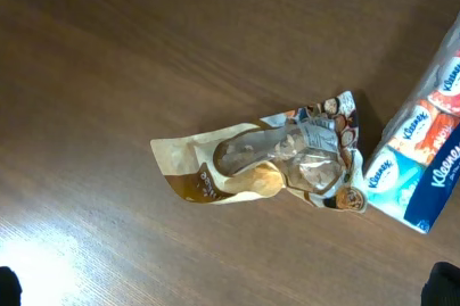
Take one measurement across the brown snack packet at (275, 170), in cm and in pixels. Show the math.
Actual size ~ 18.0 cm
Edge pixels: (179, 195), (358, 150)
Size in pixels = sqrt((358 - 179)**2 + (195 - 150)**2) = 185 px
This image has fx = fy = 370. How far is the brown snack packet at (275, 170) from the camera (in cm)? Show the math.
Depth = focal length * actual size / size in pixels = 370 * 18.0 / 185 = 36.0 cm
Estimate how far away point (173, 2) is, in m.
0.454
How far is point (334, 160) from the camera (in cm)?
35.1
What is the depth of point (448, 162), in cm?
32.3
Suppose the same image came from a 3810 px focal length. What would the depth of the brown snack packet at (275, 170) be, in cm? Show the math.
Depth = focal length * actual size / size in pixels = 3810 * 18.0 / 185 = 370.7 cm
